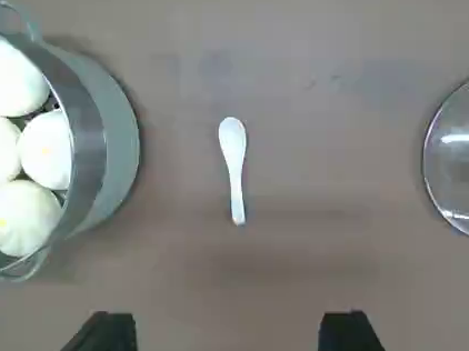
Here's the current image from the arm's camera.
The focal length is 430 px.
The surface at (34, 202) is 17 cm above the table.
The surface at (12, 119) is 15 cm above the table.
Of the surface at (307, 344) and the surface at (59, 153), the surface at (307, 344) is lower.
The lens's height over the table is 59 cm.
